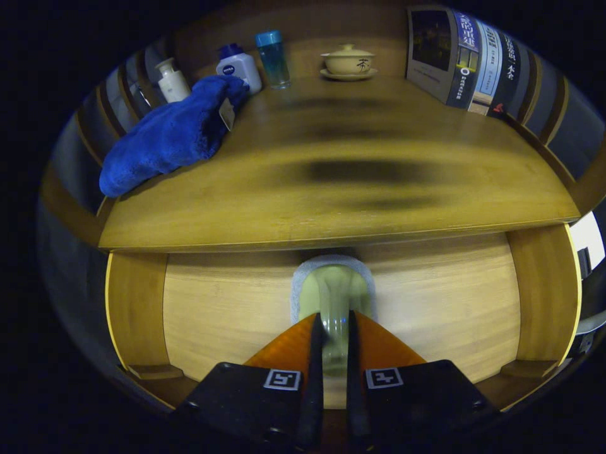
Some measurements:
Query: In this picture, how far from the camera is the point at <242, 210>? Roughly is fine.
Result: 12 cm
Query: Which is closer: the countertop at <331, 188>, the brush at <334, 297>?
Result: The countertop
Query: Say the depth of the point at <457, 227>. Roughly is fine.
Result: 9 cm
